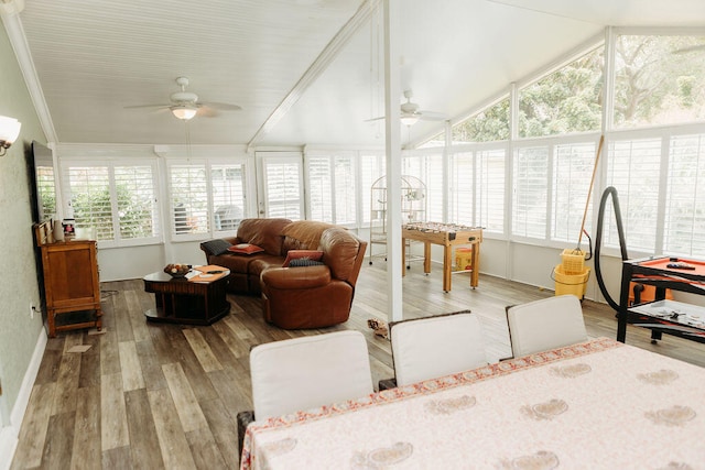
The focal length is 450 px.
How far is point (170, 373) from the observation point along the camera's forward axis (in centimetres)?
345

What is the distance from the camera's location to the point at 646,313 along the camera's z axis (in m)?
3.57

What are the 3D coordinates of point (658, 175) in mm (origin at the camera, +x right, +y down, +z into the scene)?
(2999, -584, 4426)

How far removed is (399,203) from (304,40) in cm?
191

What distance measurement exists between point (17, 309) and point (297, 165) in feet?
16.5

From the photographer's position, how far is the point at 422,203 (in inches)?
307

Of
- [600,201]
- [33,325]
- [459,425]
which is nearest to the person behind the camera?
[459,425]

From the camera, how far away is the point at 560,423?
137cm

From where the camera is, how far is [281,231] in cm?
621

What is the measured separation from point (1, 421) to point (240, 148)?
5.40 m

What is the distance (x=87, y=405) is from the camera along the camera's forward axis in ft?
9.75

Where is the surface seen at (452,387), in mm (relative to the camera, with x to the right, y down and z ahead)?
(355, 545, 1605)

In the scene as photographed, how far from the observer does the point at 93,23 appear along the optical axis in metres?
3.58

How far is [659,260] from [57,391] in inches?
188

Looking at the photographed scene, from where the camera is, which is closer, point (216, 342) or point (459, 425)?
point (459, 425)

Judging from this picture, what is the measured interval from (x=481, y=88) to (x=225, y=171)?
4.04 m

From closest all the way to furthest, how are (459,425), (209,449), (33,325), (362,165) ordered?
1. (459,425)
2. (209,449)
3. (33,325)
4. (362,165)

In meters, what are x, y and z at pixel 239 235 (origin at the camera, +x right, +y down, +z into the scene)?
(-1.66, 0.00, 6.62)

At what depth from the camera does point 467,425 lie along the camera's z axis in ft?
4.47

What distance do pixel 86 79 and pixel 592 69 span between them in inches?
213

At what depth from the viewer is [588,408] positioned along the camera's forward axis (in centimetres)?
145

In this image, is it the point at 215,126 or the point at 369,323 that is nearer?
the point at 369,323

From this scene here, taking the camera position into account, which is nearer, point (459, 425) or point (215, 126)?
point (459, 425)
